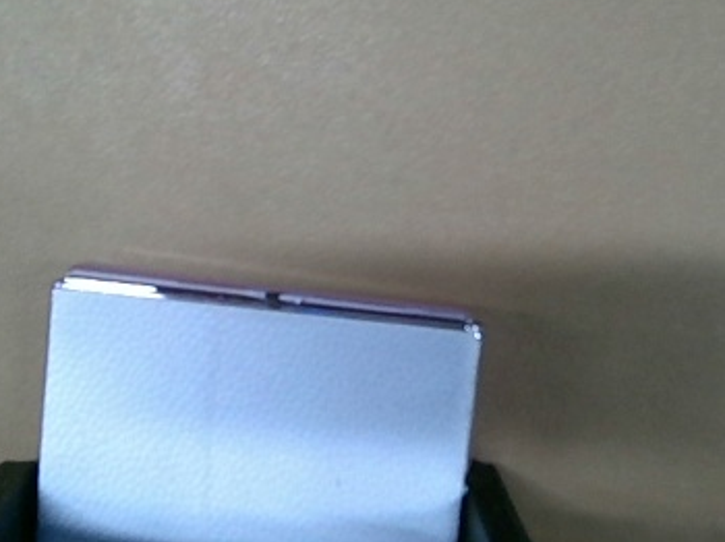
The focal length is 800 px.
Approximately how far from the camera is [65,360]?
13.4 cm

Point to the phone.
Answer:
(257,499)

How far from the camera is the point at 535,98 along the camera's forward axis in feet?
0.473

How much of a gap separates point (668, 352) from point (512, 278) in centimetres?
3.0

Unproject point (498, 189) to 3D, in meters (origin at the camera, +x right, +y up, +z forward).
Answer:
(0.024, 0.015, 0.146)

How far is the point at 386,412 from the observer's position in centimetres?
13.5

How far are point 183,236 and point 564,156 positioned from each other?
0.072 metres

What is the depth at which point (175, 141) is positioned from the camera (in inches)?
5.86

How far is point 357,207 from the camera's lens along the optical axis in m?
0.148

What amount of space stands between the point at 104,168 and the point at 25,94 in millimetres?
22

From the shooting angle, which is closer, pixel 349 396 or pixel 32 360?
pixel 349 396

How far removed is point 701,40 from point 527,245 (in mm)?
47

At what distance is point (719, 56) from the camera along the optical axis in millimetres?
142

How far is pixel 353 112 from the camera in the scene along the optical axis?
14.6 cm

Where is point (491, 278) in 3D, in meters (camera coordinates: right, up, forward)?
(0.023, -0.001, 0.148)

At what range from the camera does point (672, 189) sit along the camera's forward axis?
14.5 cm
